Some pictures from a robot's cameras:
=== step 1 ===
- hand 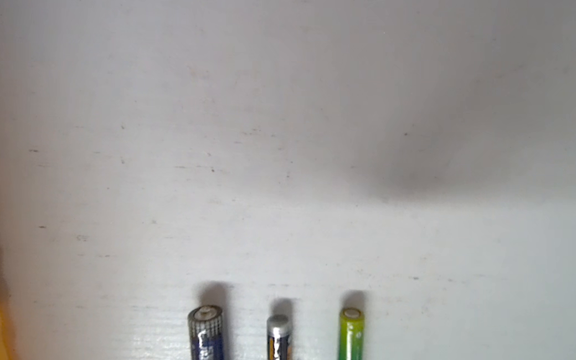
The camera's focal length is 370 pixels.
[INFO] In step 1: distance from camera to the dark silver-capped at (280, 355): 14.2 cm
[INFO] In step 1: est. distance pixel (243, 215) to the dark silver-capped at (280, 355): 5.3 cm
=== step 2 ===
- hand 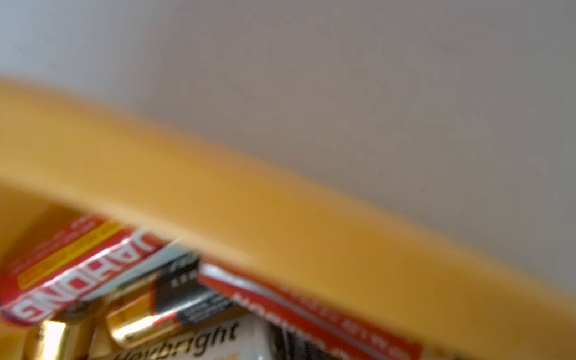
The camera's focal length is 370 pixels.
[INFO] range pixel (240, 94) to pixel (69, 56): 4.0 cm
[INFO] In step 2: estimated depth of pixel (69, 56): 9.0 cm
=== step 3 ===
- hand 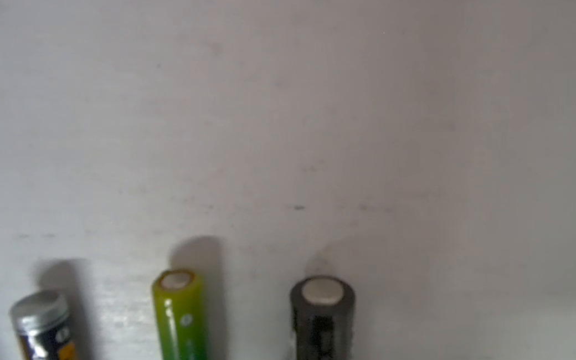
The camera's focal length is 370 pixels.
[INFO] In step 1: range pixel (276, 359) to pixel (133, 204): 7.7 cm
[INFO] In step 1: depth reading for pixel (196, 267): 14.7 cm
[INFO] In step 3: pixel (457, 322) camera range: 8.5 cm
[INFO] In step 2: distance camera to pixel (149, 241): 7.5 cm
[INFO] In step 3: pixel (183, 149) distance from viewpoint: 7.4 cm
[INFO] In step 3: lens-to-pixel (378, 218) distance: 7.8 cm
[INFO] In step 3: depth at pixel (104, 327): 8.5 cm
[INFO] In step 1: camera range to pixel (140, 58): 13.5 cm
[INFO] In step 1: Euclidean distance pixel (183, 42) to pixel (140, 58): 1.6 cm
